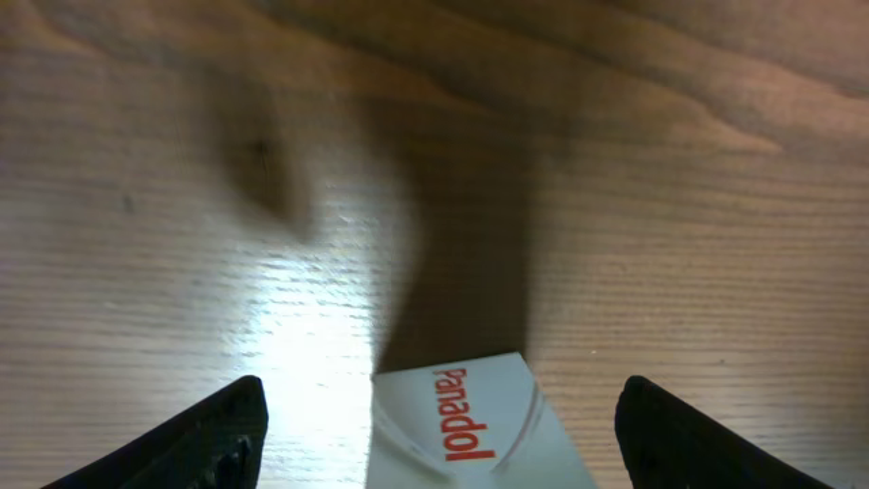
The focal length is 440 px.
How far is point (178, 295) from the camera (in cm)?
13.1
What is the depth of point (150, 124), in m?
0.114
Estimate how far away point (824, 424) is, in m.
0.199
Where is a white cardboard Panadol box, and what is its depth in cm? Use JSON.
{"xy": [469, 429], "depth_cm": 11.4}
